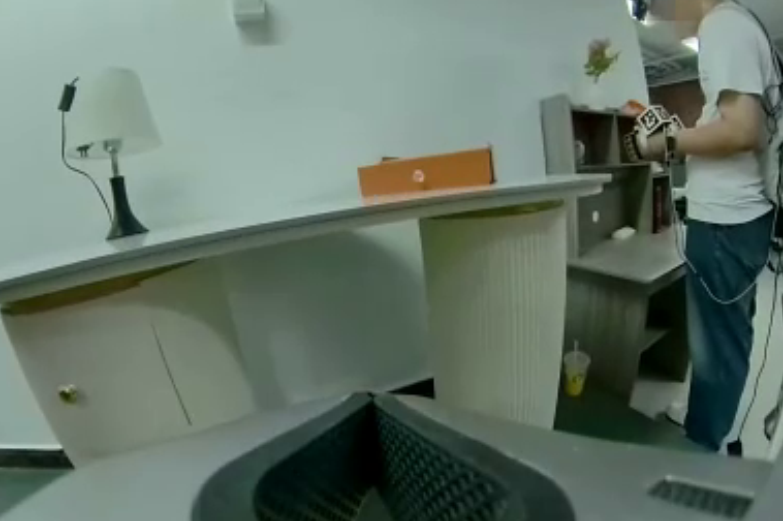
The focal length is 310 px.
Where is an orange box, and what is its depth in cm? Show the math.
Position in the image: (467, 168)
Opposite edges: (360, 180), (492, 166)
Span in pixels = √((492 − 360)² + (180 − 166)²) = 133 px
Physical span ≈ 24.1 cm
Distance = focal length × physical span ÷ span in pixels = 310 × 24.1 ÷ 133 = 56.2 cm
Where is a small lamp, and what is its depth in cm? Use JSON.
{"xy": [110, 120], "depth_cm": 50.1}
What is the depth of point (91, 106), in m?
0.483
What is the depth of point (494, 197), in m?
0.393
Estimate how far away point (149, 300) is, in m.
0.364
